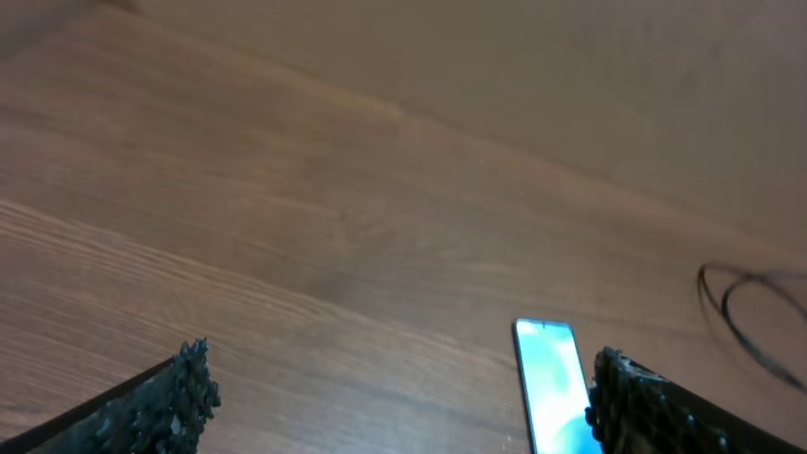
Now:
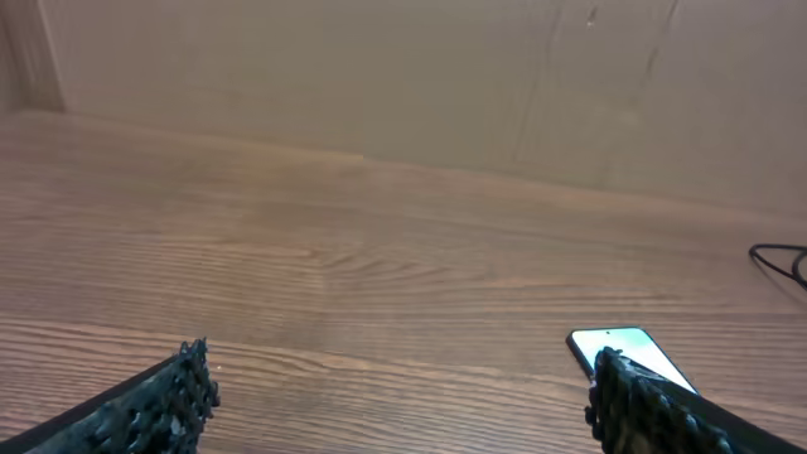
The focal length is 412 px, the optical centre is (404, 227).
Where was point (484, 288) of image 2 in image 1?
[466, 270]
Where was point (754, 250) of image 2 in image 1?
[704, 269]
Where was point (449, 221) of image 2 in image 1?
[456, 198]
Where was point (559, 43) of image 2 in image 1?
[603, 47]
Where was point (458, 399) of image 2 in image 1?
[422, 355]
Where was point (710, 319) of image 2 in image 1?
[629, 326]
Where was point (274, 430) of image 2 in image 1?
[301, 356]
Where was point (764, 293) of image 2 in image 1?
[687, 311]
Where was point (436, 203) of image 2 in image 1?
[451, 176]
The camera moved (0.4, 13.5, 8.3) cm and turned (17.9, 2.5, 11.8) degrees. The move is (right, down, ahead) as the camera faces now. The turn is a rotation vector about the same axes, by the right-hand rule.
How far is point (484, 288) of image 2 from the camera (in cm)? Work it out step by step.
In image 1: (466, 270)
Lens distortion: small
Without the rotation = (466, 270) rotated by (-17.9, -2.5, -11.8) degrees = (474, 394)
Disparity in y = 394 − 288 = 106 px
Pixels from centre = 394 − 227 = 167 px
Depth = (focal length × move down − pixels from centre × move ahead) ÷ disparity = (412 × 13.5 − 167 × 8.3) ÷ 106 = (5562 − 1386.1) ÷ 106 = 4175.9 ÷ 106 = 39.4 cm
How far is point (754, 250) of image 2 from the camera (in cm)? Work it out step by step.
In image 1: (704, 269)
Lens distortion: small
Without the rotation = (704, 269) rotated by (-17.9, -2.5, -11.8) degrees = (710, 338)
Disparity in y = 338 − 250 = 88 px
Pixels from centre = 338 − 227 = 111 px
Depth = (focal length × move down − pixels from centre × move ahead) ÷ disparity = (412 × 13.5 − 111 × 8.3) ÷ 88 = (5562 − 921.3) ÷ 88 = 4640.7 ÷ 88 = 52.7 cm
